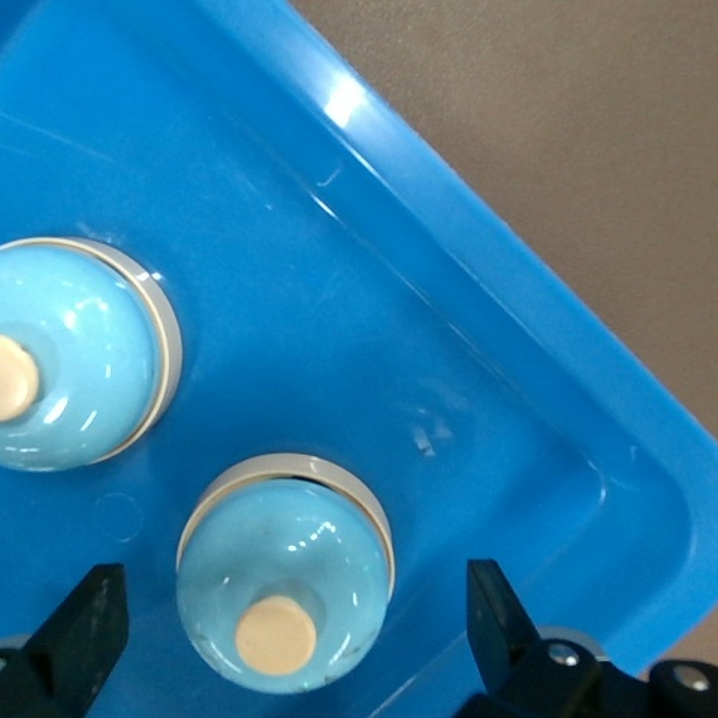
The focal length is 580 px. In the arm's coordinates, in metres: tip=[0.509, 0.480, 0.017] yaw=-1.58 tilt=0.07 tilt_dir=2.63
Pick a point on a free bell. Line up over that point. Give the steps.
Free bell: at (47, 355)
Spot straight below the gripper: (296, 572)
Gap right in the picture ≈ -0.054 m
Gap up in the picture ≈ 0.067 m
Picture right, in the arm's axes = (cos(yaw), sin(yaw)) = (cos(-1.58), sin(-1.58)) = (-0.009, -1.000)
Picture up, in the arm's axes = (-sin(yaw), cos(yaw)) = (1.000, -0.009)
Move = gap right × picture right + gap up × picture up = -0.054 × (-0.009, -1.000) + 0.067 × (1.000, -0.009) = (0.067, 0.053) m
Goal = tip + move = (0.509, 0.480) + (0.067, 0.053) = (0.576, 0.533) m
Length of the move = √(0.067² + 0.053²) = 0.085 m
Lined up before moving (within 0.02 m)? 0.085 ≥ 0.02, so no
